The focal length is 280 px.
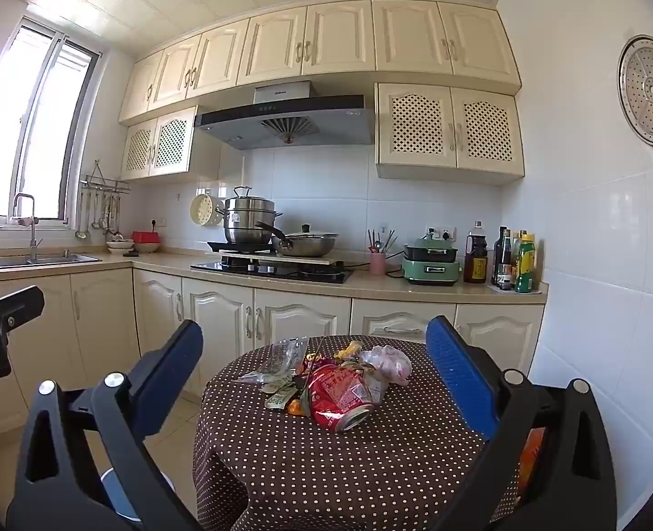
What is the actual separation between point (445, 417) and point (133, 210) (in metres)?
2.451

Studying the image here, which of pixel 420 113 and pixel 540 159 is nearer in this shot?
pixel 540 159

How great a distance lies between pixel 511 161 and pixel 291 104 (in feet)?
3.624

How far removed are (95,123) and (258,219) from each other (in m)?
1.614

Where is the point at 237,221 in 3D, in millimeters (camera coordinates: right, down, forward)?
(-467, -225, 1396)

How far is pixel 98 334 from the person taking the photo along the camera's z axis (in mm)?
1066

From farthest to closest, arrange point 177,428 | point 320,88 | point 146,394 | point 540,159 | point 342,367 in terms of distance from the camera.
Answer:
point 320,88 → point 177,428 → point 540,159 → point 342,367 → point 146,394

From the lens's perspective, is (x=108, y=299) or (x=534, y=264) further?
(x=108, y=299)

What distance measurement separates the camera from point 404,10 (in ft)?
3.237

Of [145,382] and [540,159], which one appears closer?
[145,382]

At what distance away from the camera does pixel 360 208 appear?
5.200 feet

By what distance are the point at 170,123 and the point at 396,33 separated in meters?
1.545

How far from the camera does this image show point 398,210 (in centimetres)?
153.5

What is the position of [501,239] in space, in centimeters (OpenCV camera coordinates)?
(80.5, -10.3, 109.9)

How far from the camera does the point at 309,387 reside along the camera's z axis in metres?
0.396

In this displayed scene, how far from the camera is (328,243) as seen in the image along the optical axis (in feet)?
4.373

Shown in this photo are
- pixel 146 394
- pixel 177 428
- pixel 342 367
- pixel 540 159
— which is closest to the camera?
pixel 146 394

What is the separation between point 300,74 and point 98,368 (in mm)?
1889

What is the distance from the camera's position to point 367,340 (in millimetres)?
767

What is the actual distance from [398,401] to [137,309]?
1.512 m

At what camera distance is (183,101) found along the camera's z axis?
4.609 feet

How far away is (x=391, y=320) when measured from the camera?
3.352 ft

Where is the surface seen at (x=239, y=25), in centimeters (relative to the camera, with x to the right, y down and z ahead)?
(-56.4, -157.1, 126.6)
